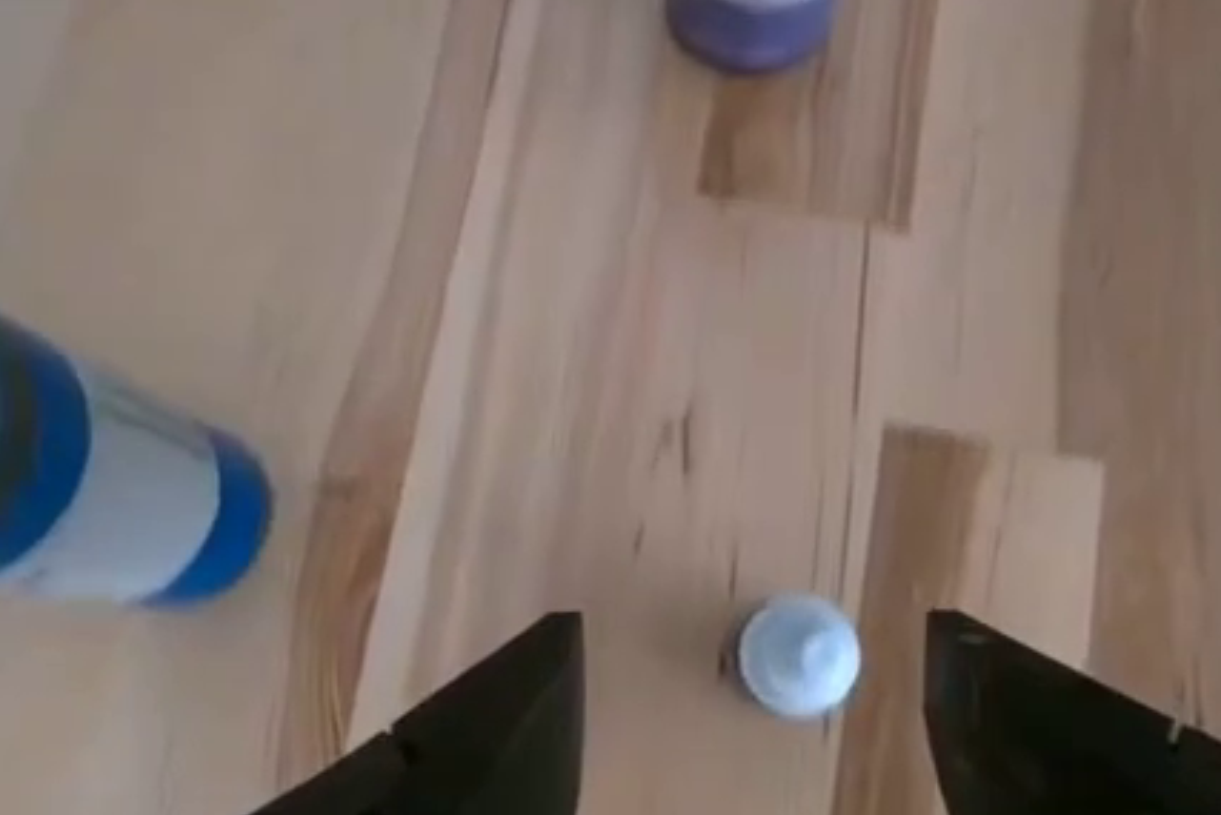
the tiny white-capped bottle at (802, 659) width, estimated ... 20 mm
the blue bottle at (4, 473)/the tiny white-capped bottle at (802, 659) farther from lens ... the tiny white-capped bottle
